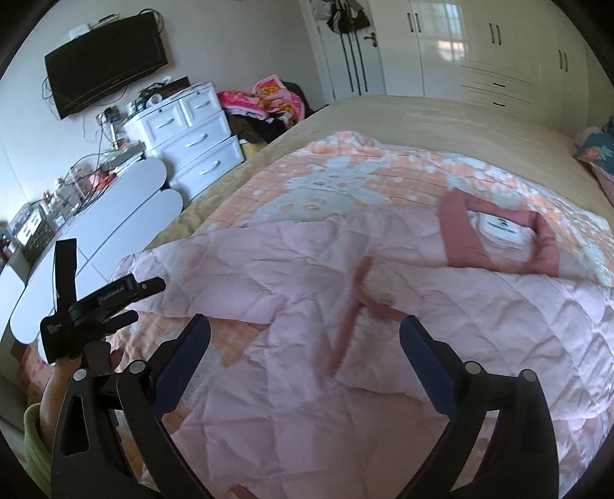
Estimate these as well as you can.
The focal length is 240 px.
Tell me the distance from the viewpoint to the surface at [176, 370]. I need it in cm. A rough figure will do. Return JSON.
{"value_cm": 7}
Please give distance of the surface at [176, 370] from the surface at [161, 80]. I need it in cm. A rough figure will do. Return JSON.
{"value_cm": 166}
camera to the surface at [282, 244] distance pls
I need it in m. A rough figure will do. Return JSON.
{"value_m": 0.35}
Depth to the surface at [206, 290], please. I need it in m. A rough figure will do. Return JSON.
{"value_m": 0.30}
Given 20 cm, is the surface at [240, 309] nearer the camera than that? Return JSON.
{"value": false}
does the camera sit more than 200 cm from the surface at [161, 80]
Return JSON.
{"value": false}
